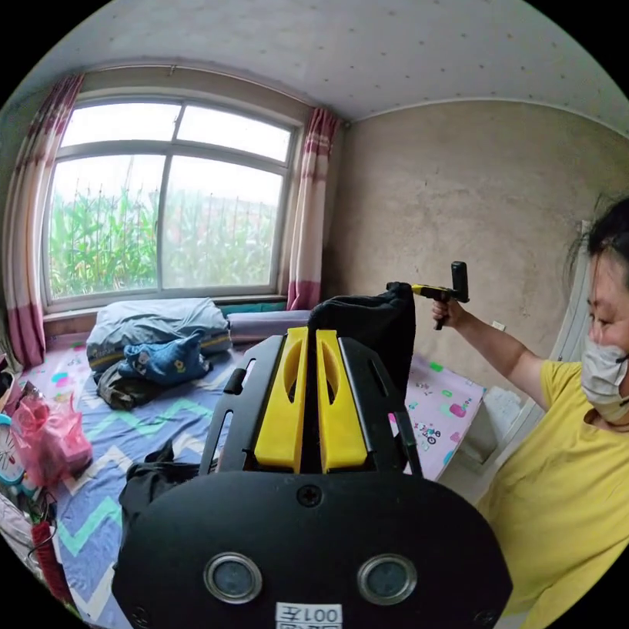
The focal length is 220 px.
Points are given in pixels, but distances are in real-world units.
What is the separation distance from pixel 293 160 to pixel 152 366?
7.458ft

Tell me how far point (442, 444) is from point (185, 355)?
59.66 inches

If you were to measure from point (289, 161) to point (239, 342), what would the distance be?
6.262 feet

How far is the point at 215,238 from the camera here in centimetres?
190.2

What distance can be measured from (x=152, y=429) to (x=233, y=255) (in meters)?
1.742

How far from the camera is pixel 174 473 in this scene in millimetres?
540

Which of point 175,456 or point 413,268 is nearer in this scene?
point 175,456

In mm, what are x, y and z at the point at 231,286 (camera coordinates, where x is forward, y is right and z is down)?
(2081, -835, -294)

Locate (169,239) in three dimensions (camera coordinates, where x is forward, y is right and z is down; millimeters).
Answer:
(1630, -1289, -685)

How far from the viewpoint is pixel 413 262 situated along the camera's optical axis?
5.659 ft

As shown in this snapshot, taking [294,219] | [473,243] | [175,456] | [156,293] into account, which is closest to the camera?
[175,456]

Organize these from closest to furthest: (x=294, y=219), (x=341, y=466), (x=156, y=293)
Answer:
1. (x=341, y=466)
2. (x=156, y=293)
3. (x=294, y=219)

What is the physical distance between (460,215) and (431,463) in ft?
5.586

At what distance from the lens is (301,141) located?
1.889m

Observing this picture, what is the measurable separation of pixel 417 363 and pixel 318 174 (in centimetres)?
205.5

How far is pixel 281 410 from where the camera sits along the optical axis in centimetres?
7.3

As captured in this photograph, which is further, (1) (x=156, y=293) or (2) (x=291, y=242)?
(2) (x=291, y=242)

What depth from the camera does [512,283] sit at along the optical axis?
1.152 metres

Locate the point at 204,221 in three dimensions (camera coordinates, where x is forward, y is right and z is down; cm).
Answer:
(177.6, -102.3, -87.8)

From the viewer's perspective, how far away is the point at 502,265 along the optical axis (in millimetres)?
1189

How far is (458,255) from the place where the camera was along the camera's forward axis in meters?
1.423

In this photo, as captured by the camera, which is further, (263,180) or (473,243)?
(263,180)

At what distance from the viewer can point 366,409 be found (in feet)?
0.241
